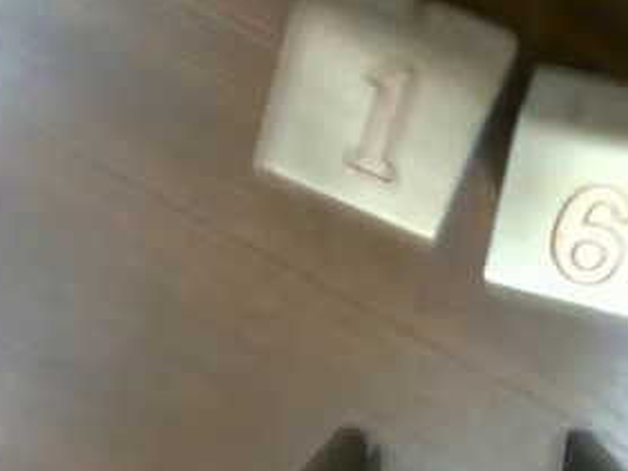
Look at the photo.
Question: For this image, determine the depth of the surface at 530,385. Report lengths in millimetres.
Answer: Roughly 154 mm from the viewpoint.

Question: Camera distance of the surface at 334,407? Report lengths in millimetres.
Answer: Close to 176 mm.

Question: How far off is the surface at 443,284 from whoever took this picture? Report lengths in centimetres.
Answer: Close to 15.0 cm.

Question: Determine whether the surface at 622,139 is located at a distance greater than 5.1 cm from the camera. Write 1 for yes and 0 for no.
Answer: 1

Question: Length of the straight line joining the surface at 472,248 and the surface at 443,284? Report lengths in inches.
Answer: The distance is about 0.4 in.

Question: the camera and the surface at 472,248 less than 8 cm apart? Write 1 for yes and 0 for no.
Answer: 0

